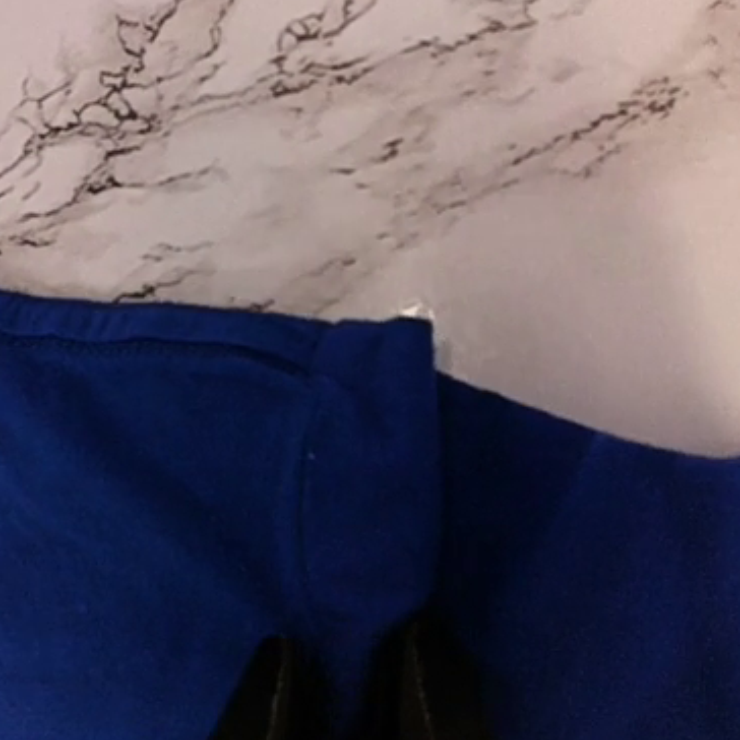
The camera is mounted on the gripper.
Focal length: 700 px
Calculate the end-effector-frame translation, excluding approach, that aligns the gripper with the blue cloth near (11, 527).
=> The offset is 57 millimetres left and 4 millimetres up.
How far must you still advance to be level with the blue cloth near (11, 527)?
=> The blue cloth near (11, 527): 22 millimetres.
